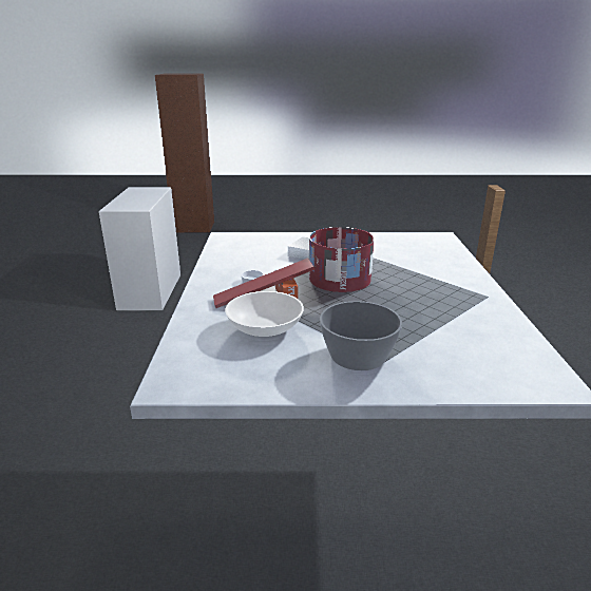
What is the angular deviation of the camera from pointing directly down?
about 64 deg

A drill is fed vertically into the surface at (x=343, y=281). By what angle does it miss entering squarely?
about 89 deg

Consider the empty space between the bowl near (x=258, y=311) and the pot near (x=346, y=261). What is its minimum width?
about 0.138 m

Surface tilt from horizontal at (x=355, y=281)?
about 89 deg

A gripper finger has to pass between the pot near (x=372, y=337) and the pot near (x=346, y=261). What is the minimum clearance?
about 0.190 m

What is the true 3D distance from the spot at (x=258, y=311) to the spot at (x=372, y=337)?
about 0.245 m

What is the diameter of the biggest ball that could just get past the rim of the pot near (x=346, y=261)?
about 0.147 m

